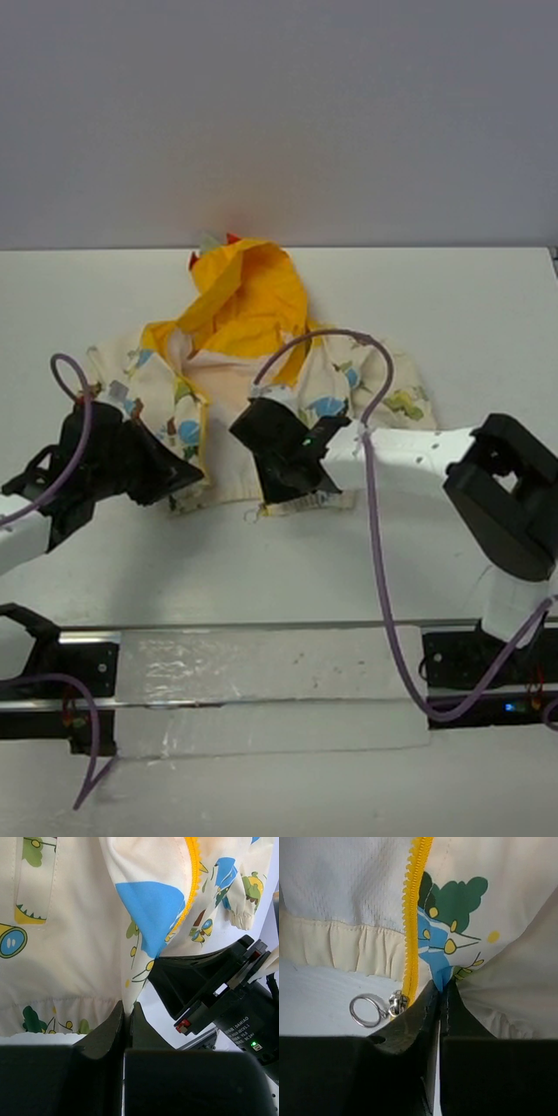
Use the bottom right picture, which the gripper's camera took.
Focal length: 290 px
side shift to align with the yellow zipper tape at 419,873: Left: 0.9 centimetres.
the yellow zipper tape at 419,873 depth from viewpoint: 12.0 centimetres.
